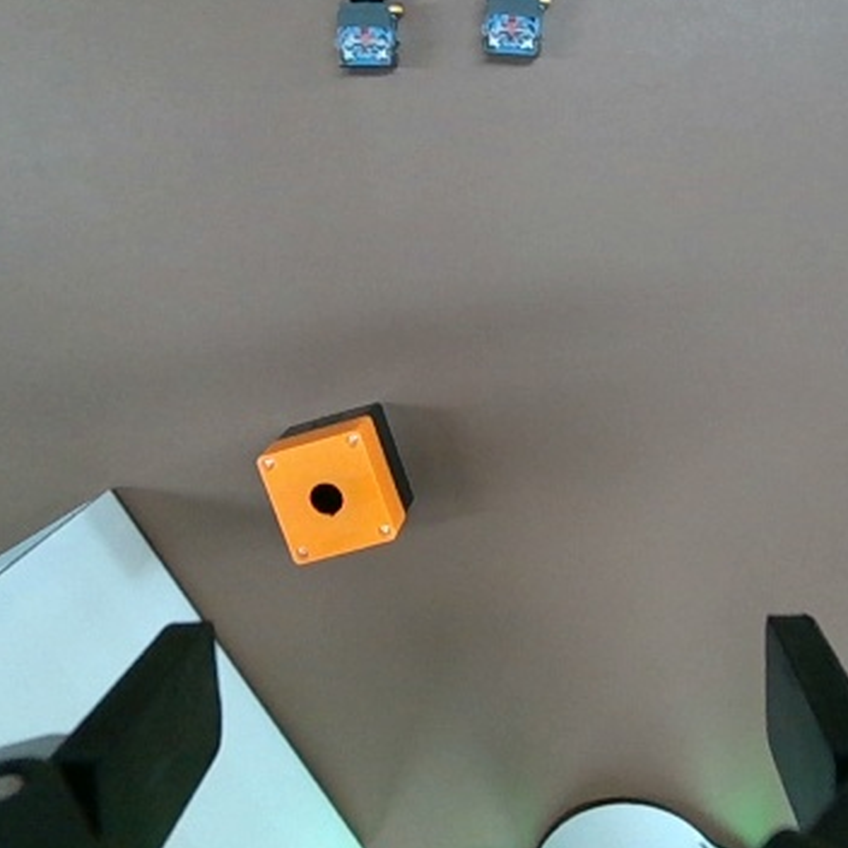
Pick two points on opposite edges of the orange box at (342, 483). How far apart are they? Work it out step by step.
Real size: about 8.7 cm
Opposite edges: (273, 507), (401, 464)
Size in the image = sqrt((401 - 273)^2 + (507 - 464)^2) = 135 px
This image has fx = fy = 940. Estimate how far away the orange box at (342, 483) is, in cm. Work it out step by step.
Depth = focal length * real size / size in the image = 940 * 8.7 / 135 = 60.6 cm
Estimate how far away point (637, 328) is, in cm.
63.7
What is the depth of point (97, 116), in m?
0.631
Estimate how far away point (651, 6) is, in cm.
59.8
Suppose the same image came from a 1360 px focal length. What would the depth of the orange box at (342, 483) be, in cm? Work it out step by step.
Depth = focal length * real size / size in the image = 1360 * 8.7 / 135 = 87.6 cm
